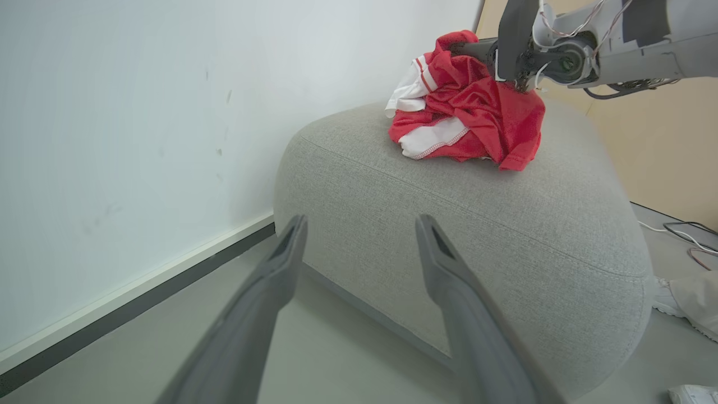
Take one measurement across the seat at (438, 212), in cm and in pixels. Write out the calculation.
True size ≈ 50.1 cm
Edge pixels: (280, 164), (653, 278)
Apparent size = √((653 - 280)² + (278 - 164)²) = 390 px
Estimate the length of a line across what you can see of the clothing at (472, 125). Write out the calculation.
True size ≈ 20.4 cm
Edge pixels: (410, 67), (519, 170)
Apparent size = √((519 - 410)² + (170 - 67)²) = 150 px
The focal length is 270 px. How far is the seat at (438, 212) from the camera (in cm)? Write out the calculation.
Depth = focal length × true size / apparent size = 270 × 50.1 / 390 = 34.7 cm
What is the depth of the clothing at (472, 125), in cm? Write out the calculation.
Depth = focal length × true size / apparent size = 270 × 20.4 / 150 = 36.7 cm
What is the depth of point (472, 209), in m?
0.334
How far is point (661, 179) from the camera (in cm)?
116.3
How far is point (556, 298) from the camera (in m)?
0.295
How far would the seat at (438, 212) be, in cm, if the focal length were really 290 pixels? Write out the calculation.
Depth = focal length × true size / apparent size = 290 × 50.1 / 390 = 37.3 cm
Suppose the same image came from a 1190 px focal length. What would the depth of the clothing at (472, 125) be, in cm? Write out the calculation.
Depth = focal length × true size / apparent size = 1190 × 20.4 / 150 = 161.8 cm
